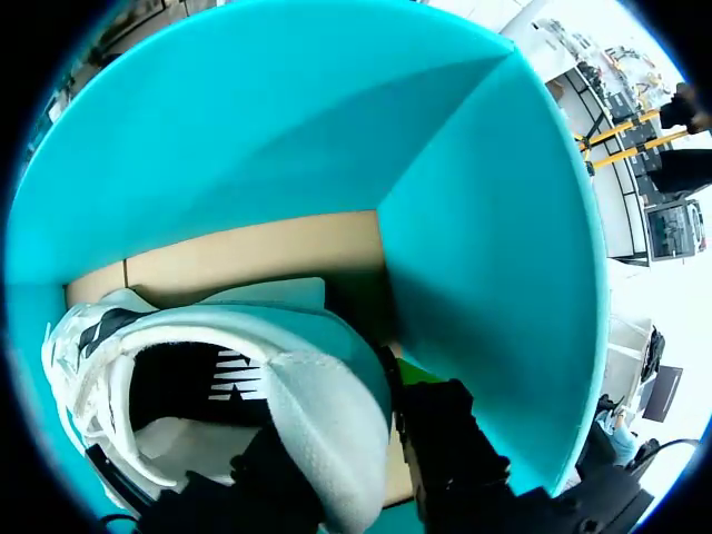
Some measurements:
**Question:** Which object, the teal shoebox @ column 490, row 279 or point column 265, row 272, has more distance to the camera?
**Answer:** Point column 265, row 272.

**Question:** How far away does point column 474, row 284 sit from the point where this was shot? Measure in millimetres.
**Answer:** 78 millimetres.

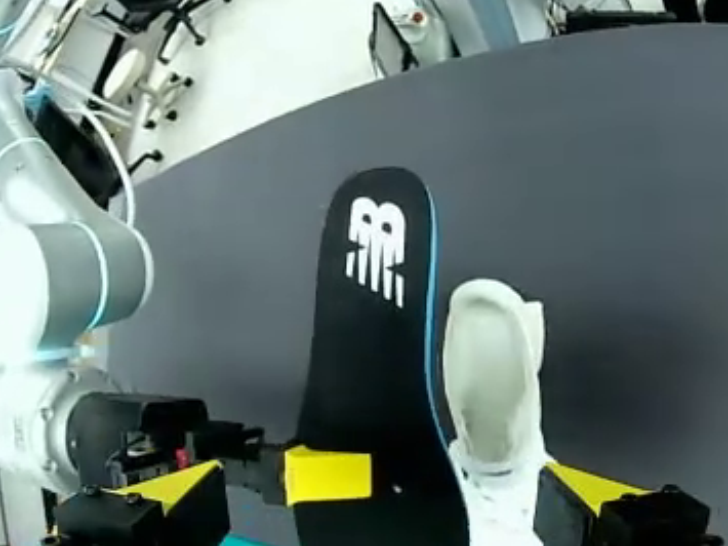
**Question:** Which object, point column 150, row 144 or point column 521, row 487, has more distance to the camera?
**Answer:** Point column 150, row 144.

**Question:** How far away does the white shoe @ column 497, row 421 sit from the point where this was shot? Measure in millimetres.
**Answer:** 328 millimetres.

